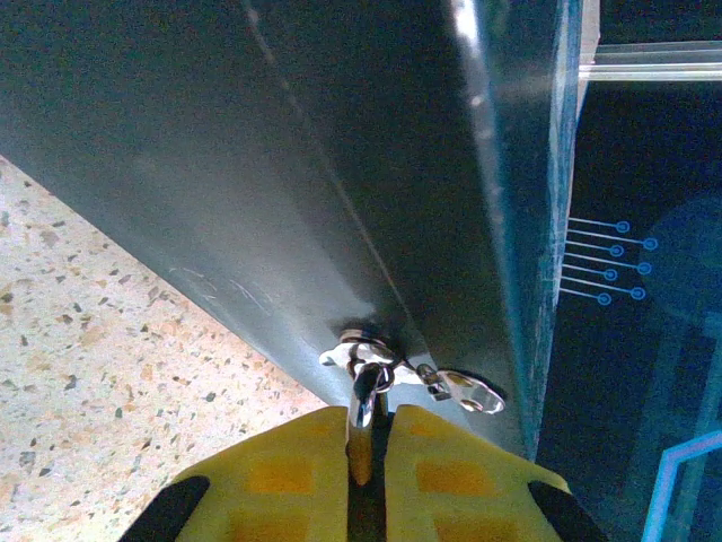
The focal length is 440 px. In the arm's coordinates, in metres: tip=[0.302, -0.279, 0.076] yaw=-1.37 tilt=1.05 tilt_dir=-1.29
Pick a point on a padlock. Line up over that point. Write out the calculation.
Padlock: at (361, 424)
Going straight down, the gripper lands at: (170, 346)
Offset right in the picture ≈ -0.012 m, after correcting for the viewing angle (in raw pixels, the point is right of the landing spot)
Offset up in the picture ≈ 0.015 m, after correcting for the viewing angle (in raw pixels, the point is below the landing spot)
Picture right, in the arm's axes = (cos(yaw), sin(yaw)) = (cos(-1.37), sin(-1.37)) = (0.199, -0.980)
Picture up, in the arm's axes = (-sin(yaw), cos(yaw)) = (0.980, 0.199)
Move = offset right × picture right + offset up × picture up = -0.012 × (0.199, -0.980) + 0.015 × (0.980, 0.199) = (0.012, 0.015) m
New position = tip + move = (0.302, -0.279) + (0.012, 0.015) = (0.314, -0.264) m
Distance to move = √(0.012² + 0.015²) = 0.019 m
Already lined up (within 0.02 m)? 0.019 < 0.02, so yes
